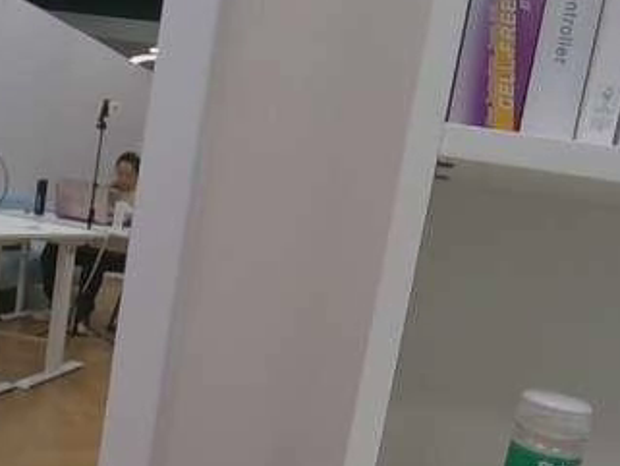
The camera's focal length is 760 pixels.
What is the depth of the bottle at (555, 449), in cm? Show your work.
Physical span ≈ 3.9 cm
Edge pixels: (513, 439), (582, 456)
Apparent span = sqrt((582 - 513)^2 + (456 - 439)^2) = 71 px
Depth = focal length * physical span / apparent span = 760 * 3.9 / 71 = 41.7 cm
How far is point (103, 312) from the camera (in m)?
5.173
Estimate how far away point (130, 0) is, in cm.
607.7
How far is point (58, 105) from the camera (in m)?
5.937
